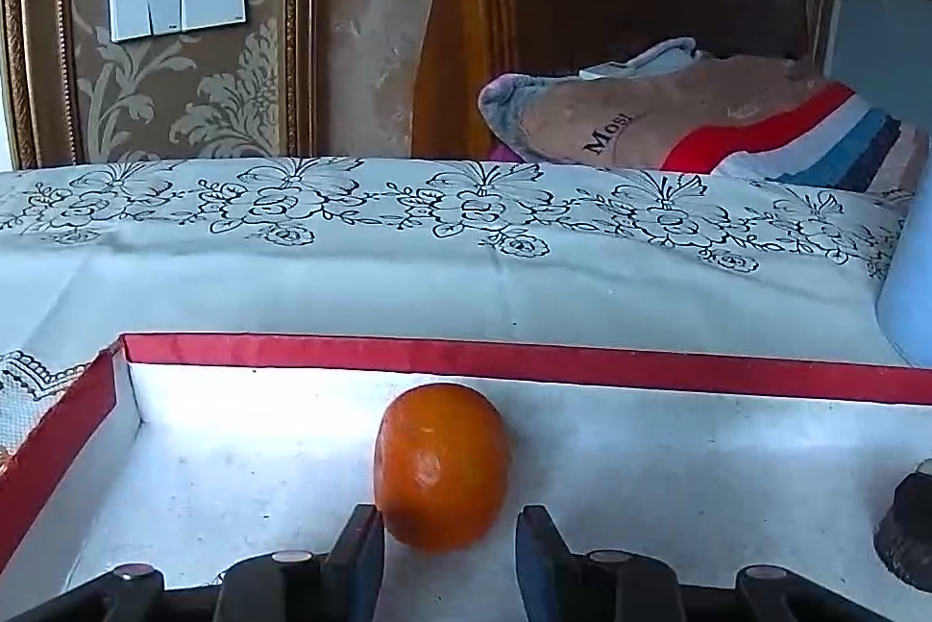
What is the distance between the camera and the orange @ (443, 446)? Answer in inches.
7.0 in, roughly.
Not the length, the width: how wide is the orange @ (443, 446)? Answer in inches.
I'd say 1.4 in.
